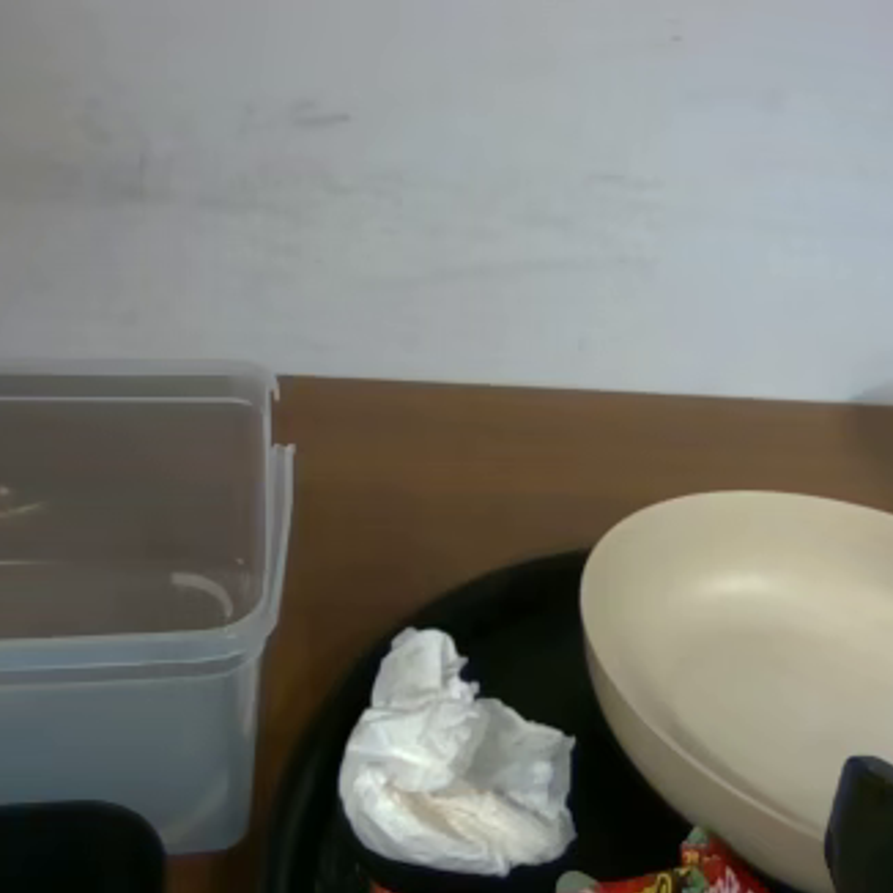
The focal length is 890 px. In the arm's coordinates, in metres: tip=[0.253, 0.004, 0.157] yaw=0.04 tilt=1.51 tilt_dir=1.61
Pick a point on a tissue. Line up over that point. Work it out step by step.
Tissue: at (453, 779)
Spot straight below the gripper: below the image
Gap right in the image ≈ 0.024 m
Gap up in the image ≈ 0.141 m
Image right, in the arm's axes = (cos(yaw), sin(yaw)) = (cos(0.04), sin(0.04)) = (0.999, 0.040)
Image up, in the arm's axes = (-sin(yaw), cos(yaw)) = (-0.040, 0.999)
Move = gap right × image right + gap up × image up = 0.024 × (0.999, 0.040) + 0.141 × (-0.040, 0.999) = (0.018, 0.142) m
Goal = tip + move = (0.253, 0.004) + (0.018, 0.142) = (0.271, 0.146) m
Distance to move = √(0.018² + 0.142²) = 0.143 m
Lined up to begin with (within 0.02 m)? 0.143 ≥ 0.02, so no
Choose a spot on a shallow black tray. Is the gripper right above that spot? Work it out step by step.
Shallow black tray: at (508, 617)
Spot straight below the gripper: below the image
Gap right in the image ≈ 0.053 m
Gap up in the image ≈ 0.249 m
Image right, in the arm's axes = (cos(yaw), sin(yaw)) = (cos(0.04), sin(0.04)) = (0.999, 0.040)
Image up, in the arm's axes = (-sin(yaw), cos(yaw)) = (-0.040, 0.999)
Move = gap right × image right + gap up × image up = 0.053 × (0.999, 0.040) + 0.249 × (-0.040, 0.999) = (0.043, 0.251) m
Goal = tip + move = (0.253, 0.004) + (0.043, 0.251) = (0.296, 0.255) m
Distance to move = √(0.043² + 0.251²) = 0.255 m
Lined up (within 0.02 m)? 0.255 ≥ 0.02, so no
